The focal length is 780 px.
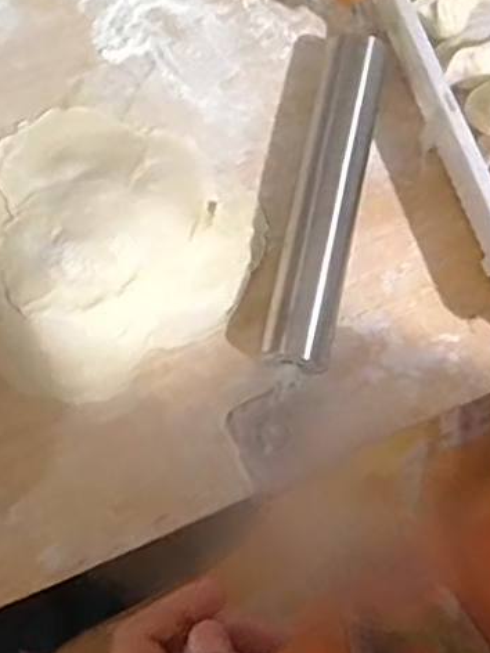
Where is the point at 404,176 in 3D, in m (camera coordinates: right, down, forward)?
(0.095, -0.091, 0.474)

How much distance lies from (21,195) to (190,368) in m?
0.142

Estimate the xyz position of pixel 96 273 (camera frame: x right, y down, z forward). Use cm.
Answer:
(-8.1, -2.9, 41.9)

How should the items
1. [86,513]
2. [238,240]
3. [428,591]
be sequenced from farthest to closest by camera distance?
[428,591] → [238,240] → [86,513]

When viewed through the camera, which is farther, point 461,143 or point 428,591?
point 428,591

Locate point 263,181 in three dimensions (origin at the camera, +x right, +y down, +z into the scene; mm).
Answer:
(11, -88, 467)

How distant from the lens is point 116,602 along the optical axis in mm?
928

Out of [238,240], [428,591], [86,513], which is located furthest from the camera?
[428,591]

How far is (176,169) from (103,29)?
11.6 cm

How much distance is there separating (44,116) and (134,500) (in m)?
0.236

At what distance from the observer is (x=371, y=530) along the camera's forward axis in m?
0.581

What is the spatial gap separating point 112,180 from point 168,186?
3.2 centimetres

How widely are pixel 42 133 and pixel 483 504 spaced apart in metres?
0.340

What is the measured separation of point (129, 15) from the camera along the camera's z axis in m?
0.489

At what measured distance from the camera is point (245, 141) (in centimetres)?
47.4

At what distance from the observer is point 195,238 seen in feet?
1.445

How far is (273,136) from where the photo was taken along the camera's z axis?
1.559 feet

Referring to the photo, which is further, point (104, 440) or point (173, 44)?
point (173, 44)

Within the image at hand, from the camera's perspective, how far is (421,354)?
449 millimetres

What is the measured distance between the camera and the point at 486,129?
1.475ft

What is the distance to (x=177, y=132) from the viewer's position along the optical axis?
0.470m

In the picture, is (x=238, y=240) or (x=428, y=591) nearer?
(x=238, y=240)

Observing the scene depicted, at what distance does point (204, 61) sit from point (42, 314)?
7.70 inches
